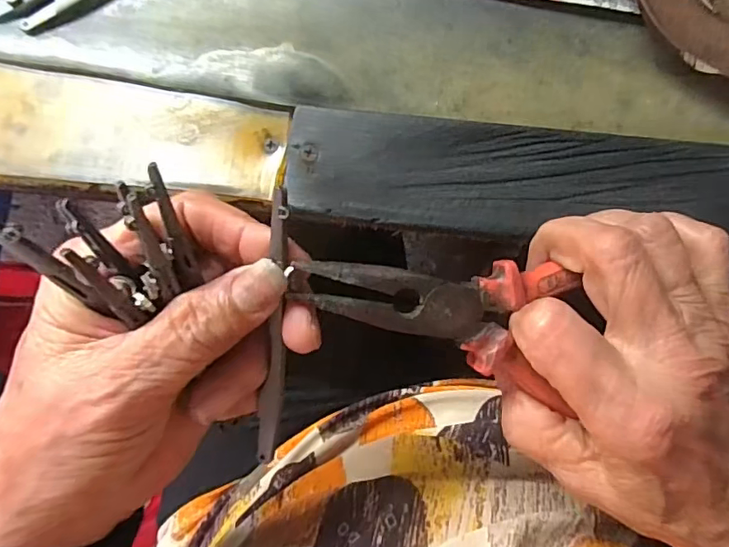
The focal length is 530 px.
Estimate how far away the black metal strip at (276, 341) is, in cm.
17.5
